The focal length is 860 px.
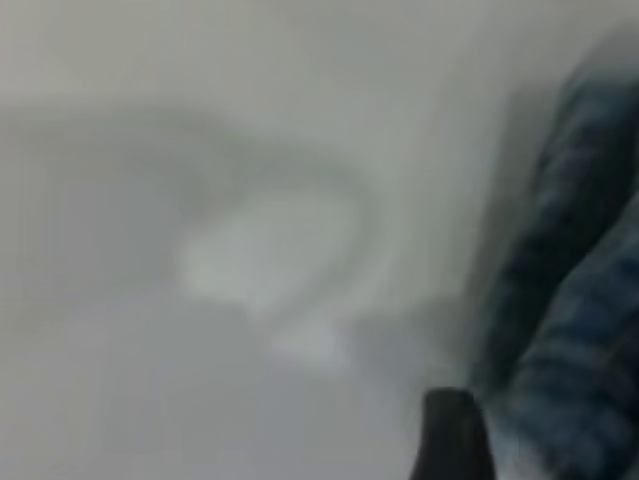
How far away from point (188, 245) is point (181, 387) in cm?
3.1

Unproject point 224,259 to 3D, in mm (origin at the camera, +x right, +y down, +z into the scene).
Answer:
(-21, 4, 192)

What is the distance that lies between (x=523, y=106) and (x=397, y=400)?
0.079m

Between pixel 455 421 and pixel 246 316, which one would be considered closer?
pixel 455 421

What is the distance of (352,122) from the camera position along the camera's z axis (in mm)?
202

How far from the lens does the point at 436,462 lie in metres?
0.102

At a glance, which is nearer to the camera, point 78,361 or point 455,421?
point 455,421

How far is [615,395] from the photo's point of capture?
169 millimetres

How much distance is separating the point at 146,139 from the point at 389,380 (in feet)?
0.254

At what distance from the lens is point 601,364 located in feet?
0.559

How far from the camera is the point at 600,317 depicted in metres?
0.172

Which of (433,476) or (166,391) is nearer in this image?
(433,476)

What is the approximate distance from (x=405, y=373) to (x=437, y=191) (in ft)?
0.144

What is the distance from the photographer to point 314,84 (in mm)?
200

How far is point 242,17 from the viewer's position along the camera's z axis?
196 millimetres

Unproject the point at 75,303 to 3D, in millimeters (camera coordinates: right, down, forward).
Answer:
(-51, 13, 183)

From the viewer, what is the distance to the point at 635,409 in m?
0.168

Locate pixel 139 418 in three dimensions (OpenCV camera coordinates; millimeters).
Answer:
(-38, 38, 186)

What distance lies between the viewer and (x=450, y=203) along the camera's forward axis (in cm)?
20.8

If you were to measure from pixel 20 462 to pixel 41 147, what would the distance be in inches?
2.54

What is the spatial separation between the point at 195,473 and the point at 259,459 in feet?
0.046
